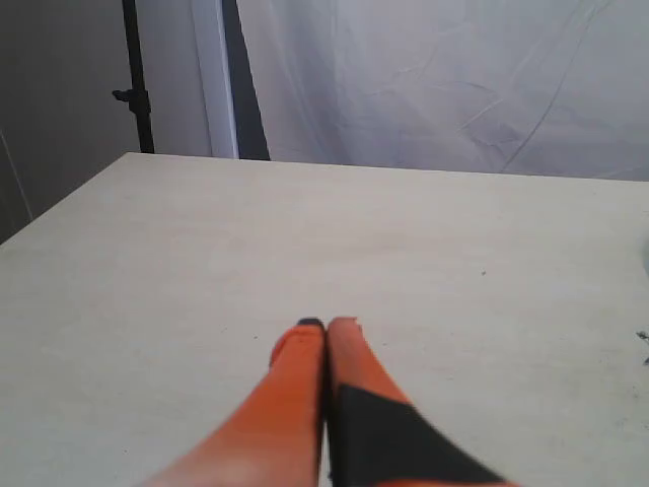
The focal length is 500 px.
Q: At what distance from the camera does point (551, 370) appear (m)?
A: That's 0.361 meters.
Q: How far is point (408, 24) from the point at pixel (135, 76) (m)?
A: About 0.389 meters apart.
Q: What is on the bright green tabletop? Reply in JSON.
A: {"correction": "The tabletop is not bright green; it is a pale whitish-beige.", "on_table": "Mostly empty, with a few small dark marks and something partly visible at the right edge"}
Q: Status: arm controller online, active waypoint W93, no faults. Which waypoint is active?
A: Waypoint W93.
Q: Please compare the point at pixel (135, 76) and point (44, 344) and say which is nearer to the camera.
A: That would be point (44, 344).
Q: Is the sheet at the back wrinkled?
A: Yes, it has creases.
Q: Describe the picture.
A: A blurry orange and black gripper reaches over a mostly bare, pale tabletop, with a whitish sheet and a dark upright pole behind it.
